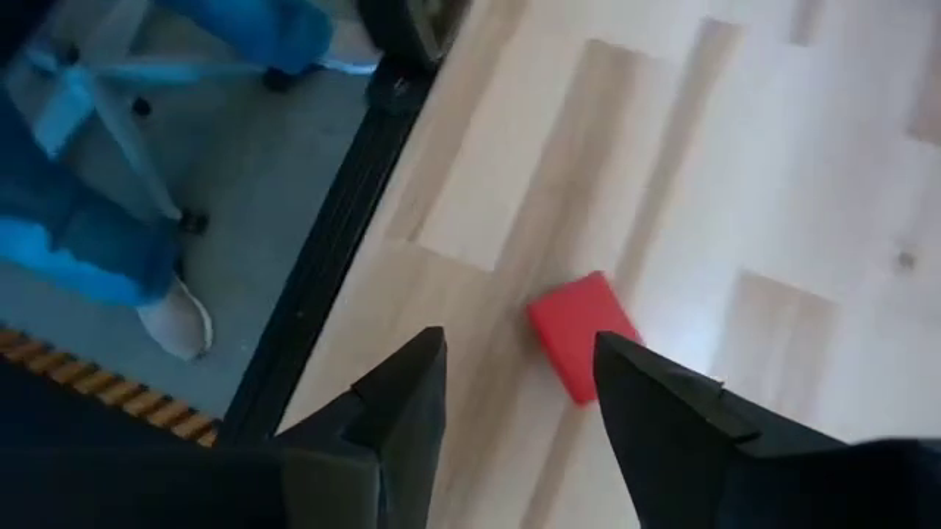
Robot self-check: advance 94 mm in gripper direction; still short of the red block near (577,310)?
(1) No
(2) Yes
(1)
Side offset from my fingertips to the red block near (577,310)?
(1) right 24 mm
(2) left 24 mm
(1)
